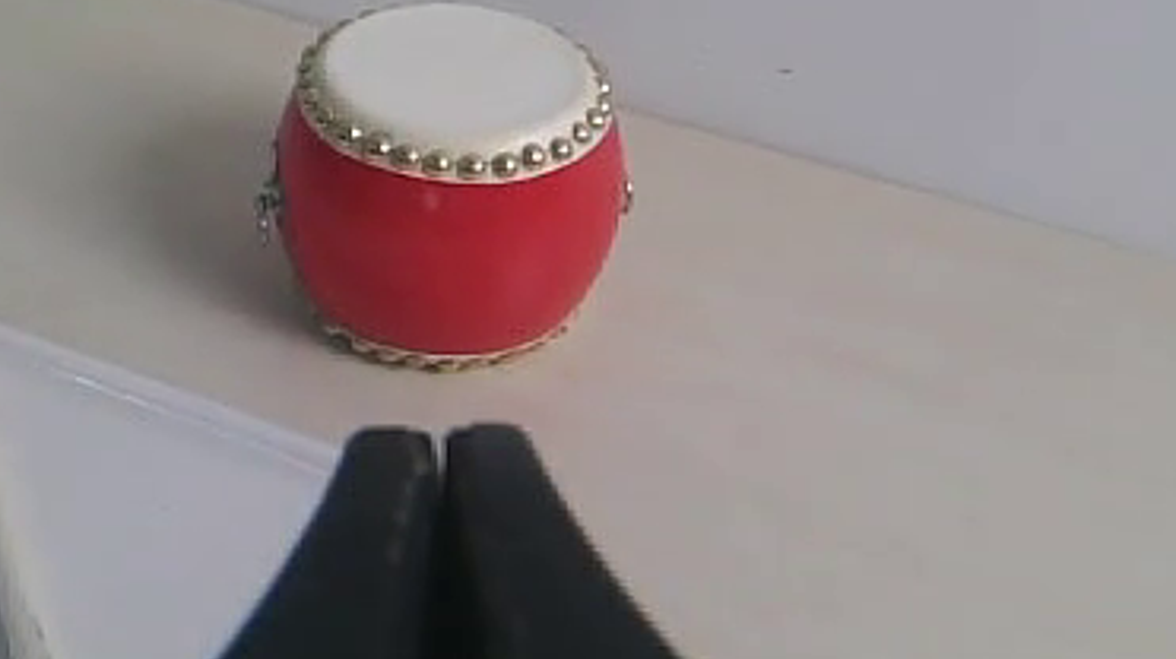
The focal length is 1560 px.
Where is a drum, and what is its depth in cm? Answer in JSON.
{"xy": [448, 194], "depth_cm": 53.6}
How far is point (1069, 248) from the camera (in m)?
0.677
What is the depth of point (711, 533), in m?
0.527
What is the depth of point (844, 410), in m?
0.582
